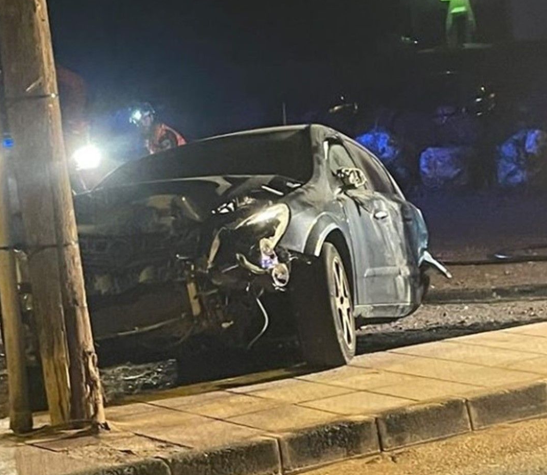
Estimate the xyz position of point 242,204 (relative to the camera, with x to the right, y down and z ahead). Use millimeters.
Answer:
(-185, -198, 7602)

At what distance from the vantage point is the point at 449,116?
29.7 m

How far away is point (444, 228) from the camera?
20.5 m

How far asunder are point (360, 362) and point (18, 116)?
2955 mm

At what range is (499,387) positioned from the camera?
7.05 meters

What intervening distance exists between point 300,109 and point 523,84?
625cm

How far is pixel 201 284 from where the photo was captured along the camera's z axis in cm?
732

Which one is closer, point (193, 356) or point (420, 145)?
point (193, 356)

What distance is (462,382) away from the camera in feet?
23.9

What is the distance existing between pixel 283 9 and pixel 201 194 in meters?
36.1

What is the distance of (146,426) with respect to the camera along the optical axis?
648 cm

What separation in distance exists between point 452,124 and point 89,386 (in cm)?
2381

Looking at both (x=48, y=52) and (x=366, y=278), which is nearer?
(x=48, y=52)

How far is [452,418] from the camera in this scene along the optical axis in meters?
6.69

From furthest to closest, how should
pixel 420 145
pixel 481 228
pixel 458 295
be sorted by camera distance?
pixel 420 145 → pixel 481 228 → pixel 458 295

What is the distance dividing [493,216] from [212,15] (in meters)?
22.5

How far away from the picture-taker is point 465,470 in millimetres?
5944

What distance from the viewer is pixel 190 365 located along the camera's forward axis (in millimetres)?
8842

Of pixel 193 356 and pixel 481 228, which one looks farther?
pixel 481 228

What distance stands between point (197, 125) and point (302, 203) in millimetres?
28822

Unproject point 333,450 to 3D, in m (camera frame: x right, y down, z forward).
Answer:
(0.29, 1.03, 6.23)

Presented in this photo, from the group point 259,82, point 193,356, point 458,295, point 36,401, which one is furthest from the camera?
point 259,82

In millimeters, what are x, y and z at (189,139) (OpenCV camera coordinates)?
(-1944, -2285, 29815)
